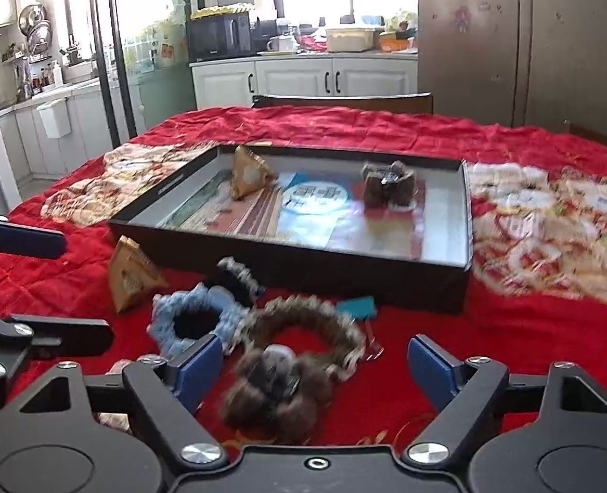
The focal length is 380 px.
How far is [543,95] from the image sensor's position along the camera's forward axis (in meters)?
1.20

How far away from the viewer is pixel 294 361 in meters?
0.21

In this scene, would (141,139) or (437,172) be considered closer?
(437,172)

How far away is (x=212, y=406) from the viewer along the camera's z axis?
0.21 m

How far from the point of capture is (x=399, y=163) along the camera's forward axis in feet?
1.33

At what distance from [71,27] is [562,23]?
3994mm

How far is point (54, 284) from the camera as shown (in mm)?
324

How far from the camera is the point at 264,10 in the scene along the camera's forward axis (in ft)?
6.86

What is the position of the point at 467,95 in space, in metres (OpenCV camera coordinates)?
(0.637, -0.591, 1.336)

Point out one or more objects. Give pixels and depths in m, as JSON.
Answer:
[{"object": "brown triangular packet", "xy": [249, 174], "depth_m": 0.435}, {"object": "dark furry hair clip", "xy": [389, 184], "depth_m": 0.382}, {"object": "blue scrunchie", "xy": [188, 317], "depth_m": 0.252}, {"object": "tall grey fridge", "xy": [526, 22], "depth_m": 1.090}, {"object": "brown scrunchie", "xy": [308, 330], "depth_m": 0.261}, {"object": "shallow black tray", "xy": [298, 273], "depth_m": 0.289}]

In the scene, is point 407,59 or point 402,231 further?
point 407,59

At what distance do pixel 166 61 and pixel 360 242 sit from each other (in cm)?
227.4

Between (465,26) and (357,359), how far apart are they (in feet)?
4.74

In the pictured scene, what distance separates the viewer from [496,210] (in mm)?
384

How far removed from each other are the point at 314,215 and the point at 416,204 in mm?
107

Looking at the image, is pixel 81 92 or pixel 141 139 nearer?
pixel 141 139

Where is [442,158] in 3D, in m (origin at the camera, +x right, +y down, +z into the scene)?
(0.159, -0.101, 0.416)

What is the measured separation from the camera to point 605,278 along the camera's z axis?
0.27m
